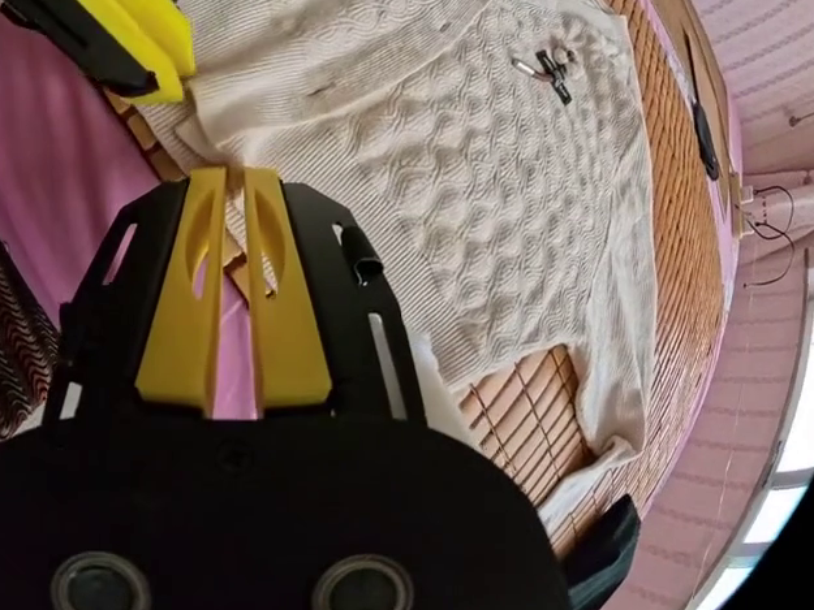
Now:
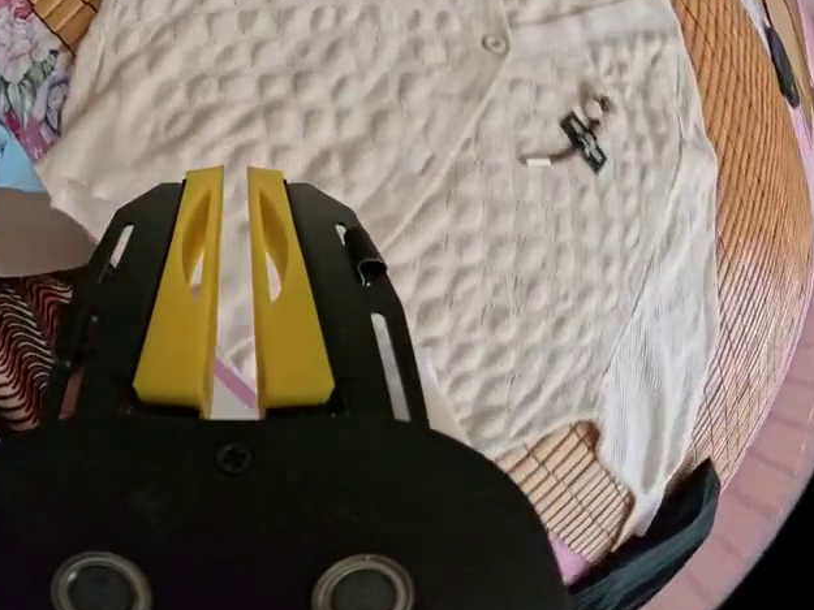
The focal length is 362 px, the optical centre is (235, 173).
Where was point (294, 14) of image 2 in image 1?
out of view
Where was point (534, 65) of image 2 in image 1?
[518, 7]
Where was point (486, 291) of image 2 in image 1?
[492, 158]
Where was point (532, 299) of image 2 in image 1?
[526, 182]
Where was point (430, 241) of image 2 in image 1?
[445, 89]
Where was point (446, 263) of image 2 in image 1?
[458, 115]
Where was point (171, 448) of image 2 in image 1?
on the gripper
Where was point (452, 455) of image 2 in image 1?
on the gripper
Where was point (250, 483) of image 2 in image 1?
on the gripper
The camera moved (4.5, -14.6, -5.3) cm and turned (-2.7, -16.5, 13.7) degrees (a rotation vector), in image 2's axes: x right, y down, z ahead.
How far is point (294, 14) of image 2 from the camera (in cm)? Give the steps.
Match in image 1: out of view, so can't triangulate
Depth ≈ 24.9 cm
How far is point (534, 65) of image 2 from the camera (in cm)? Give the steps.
Match in image 1: (518, 7)
Lens distortion: too large to triangulate
Depth ≈ 21.9 cm
